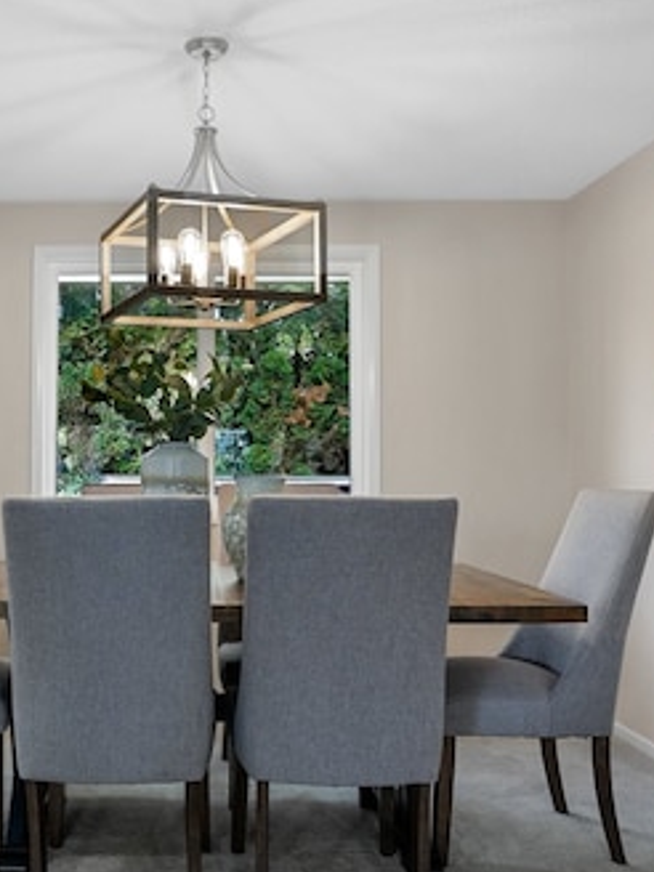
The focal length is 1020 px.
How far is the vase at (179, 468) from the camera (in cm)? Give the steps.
Opposite edges: (139, 468), (210, 468)
Physical span ≈ 20.6 cm
Span in the image = 210 - 139 = 71 px
Distance from the camera = focal length * physical span / span in the image = 1020 * 20.6 / 71 = 295.9 cm
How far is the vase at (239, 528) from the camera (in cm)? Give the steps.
Opposite edges: (282, 475), (235, 575)
Physical span ≈ 31.9 cm
Span in the image = sqrt((282 - 235)^2 + (575 - 475)^2) = 110 px
Distance from the camera = focal length * physical span / span in the image = 1020 * 31.9 / 110 = 295.8 cm
